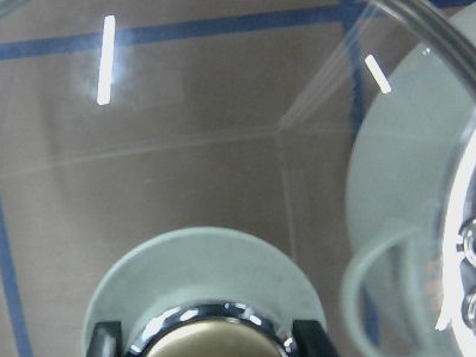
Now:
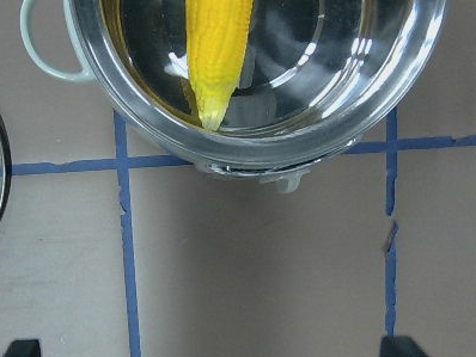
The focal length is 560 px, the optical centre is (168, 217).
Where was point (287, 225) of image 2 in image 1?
out of view
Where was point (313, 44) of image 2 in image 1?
out of view
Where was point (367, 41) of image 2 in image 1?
out of view
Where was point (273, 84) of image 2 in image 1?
out of view
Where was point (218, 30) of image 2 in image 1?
out of view
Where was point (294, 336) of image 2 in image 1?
out of view
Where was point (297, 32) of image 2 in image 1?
out of view
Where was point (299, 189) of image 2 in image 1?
out of view
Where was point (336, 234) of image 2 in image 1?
out of view
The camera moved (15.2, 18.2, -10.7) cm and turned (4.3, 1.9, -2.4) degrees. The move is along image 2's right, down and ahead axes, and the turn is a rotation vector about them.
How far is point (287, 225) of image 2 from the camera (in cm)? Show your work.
Match in image 1: out of view, so can't triangulate
Depth: about 49.7 cm
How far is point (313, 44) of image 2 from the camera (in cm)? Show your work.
Match in image 1: out of view, so can't triangulate
Depth: about 42.5 cm
